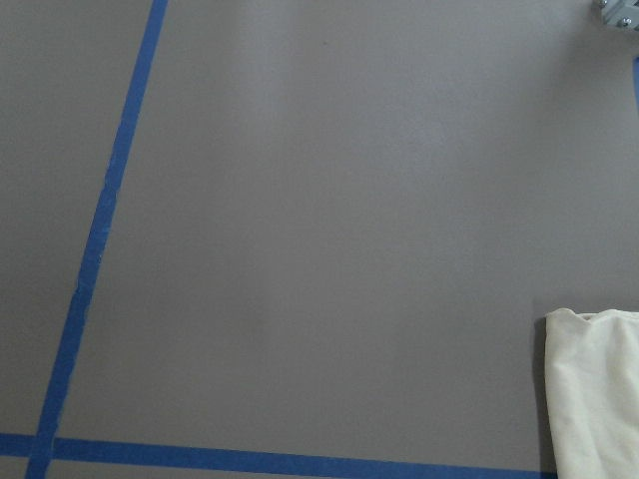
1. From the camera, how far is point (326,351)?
Around 10.5 inches
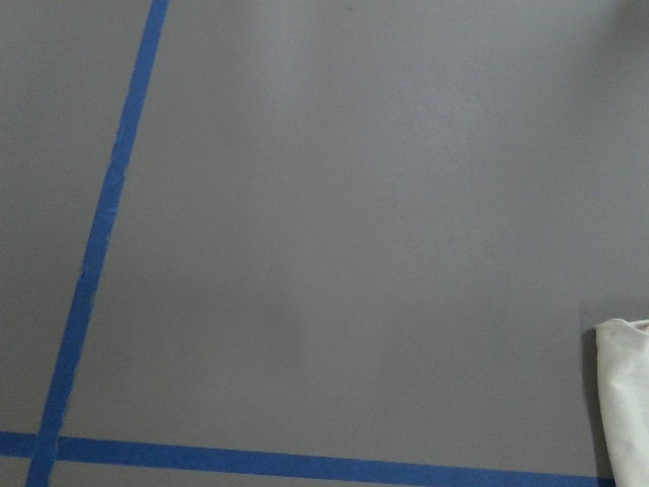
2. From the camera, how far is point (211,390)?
Around 8.9 inches
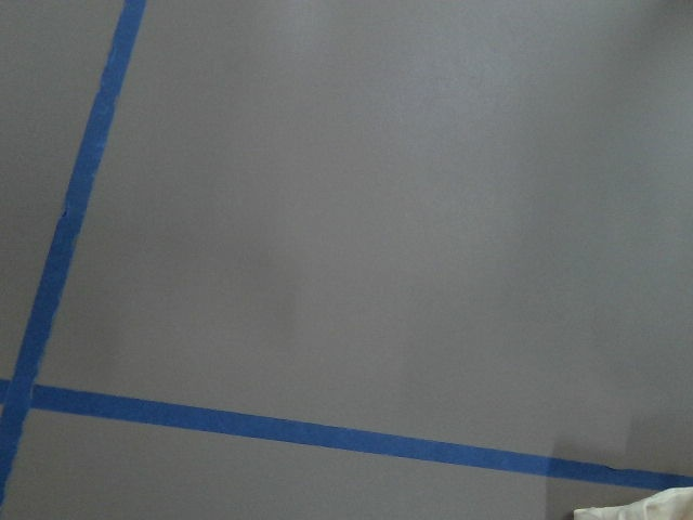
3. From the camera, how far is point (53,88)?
Around 9.1 inches
